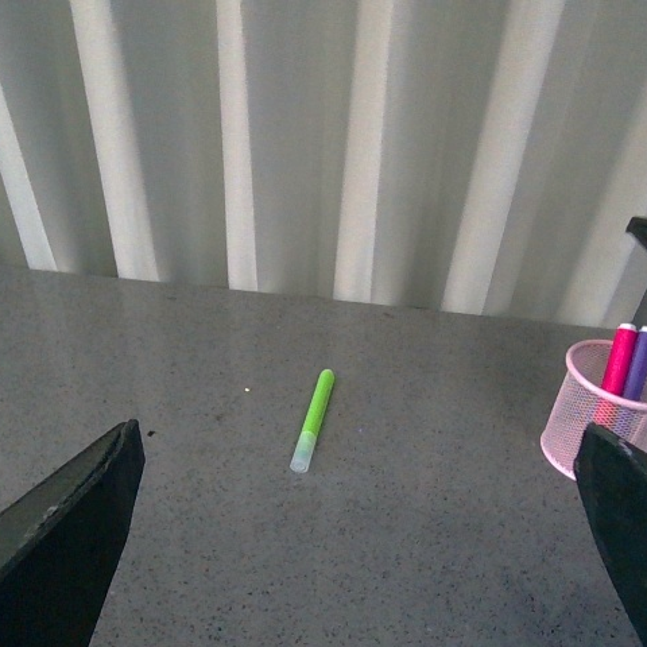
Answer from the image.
| measured fingertip distance to the cup | 38.4 centimeters |
| the purple pen left/right of gripper | right |
| camera range to the purple pen | 40.5 centimeters |
